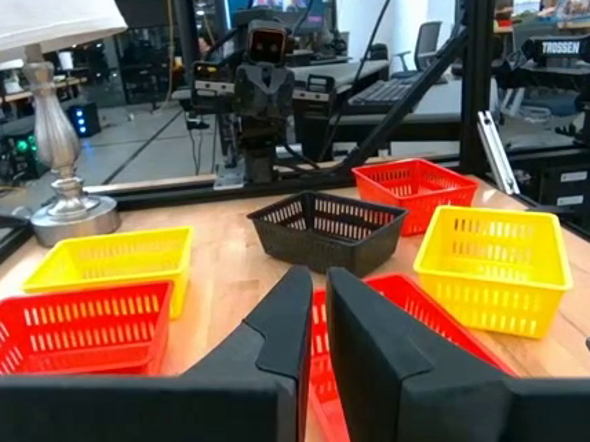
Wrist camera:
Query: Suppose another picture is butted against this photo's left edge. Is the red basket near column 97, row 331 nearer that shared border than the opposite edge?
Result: yes
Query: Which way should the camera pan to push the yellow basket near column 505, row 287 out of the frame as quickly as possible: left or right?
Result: left
